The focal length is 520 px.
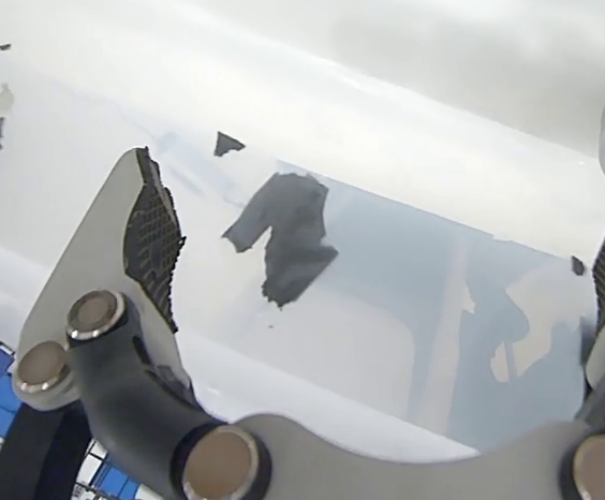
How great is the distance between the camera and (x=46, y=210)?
15.5cm

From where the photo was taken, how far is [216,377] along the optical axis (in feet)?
0.451

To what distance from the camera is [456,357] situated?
134 mm

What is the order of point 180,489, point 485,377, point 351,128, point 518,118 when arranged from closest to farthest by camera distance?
1. point 180,489
2. point 485,377
3. point 518,118
4. point 351,128

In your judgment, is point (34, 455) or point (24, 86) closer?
point (34, 455)

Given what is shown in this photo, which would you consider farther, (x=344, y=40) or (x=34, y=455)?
(x=344, y=40)

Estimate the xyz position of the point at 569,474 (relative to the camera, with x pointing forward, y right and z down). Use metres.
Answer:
(0.058, 0.029, 0.025)

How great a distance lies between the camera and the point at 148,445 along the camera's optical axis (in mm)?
75

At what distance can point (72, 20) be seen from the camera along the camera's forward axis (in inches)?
7.43

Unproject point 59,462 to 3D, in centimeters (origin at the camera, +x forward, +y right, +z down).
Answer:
(9.0, -3.4, 2.9)

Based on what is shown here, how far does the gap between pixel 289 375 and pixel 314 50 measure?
102mm

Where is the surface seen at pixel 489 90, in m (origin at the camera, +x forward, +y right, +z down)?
(0.149, 0.056, -0.049)

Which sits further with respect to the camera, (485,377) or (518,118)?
(518,118)

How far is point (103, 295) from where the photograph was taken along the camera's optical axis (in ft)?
0.305

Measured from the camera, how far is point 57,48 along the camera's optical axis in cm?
18.2

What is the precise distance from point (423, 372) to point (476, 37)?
92 mm

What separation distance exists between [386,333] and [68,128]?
0.367 ft

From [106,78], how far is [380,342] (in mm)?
122

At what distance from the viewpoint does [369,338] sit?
0.137 meters

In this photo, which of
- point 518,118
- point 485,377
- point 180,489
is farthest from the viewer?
point 518,118

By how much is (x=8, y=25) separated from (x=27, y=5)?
0.036ft

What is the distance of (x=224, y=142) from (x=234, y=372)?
6.8cm

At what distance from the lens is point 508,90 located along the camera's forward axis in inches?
5.72
